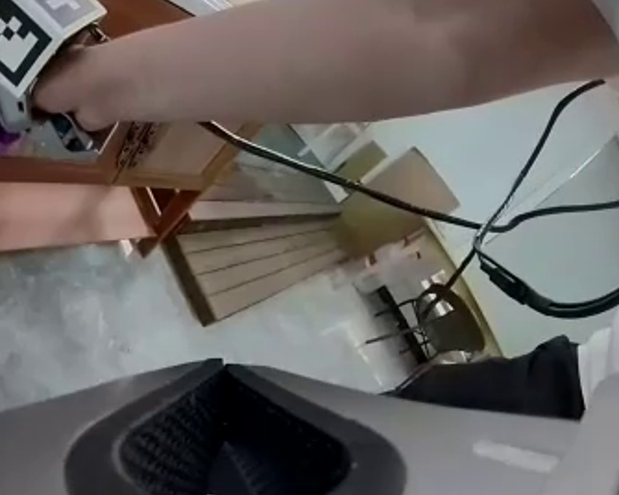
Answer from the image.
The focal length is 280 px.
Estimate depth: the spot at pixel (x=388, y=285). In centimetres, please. 273.3 cm
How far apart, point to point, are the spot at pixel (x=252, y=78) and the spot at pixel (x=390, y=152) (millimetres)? 2739 mm
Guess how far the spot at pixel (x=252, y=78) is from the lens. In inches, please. 5.7 in
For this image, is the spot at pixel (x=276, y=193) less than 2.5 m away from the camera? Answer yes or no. Yes
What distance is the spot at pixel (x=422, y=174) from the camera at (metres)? 2.541 m
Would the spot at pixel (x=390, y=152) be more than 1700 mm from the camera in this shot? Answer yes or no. Yes
